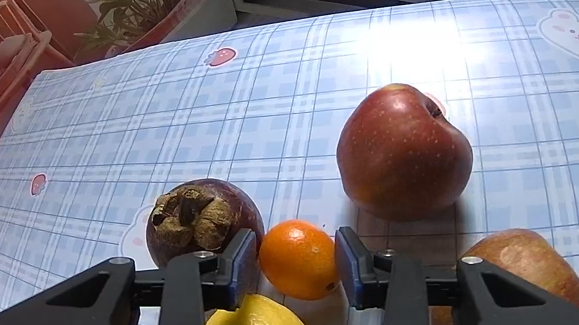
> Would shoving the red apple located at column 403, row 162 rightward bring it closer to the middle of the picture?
no
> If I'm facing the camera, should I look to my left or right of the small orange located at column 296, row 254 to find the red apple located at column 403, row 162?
left
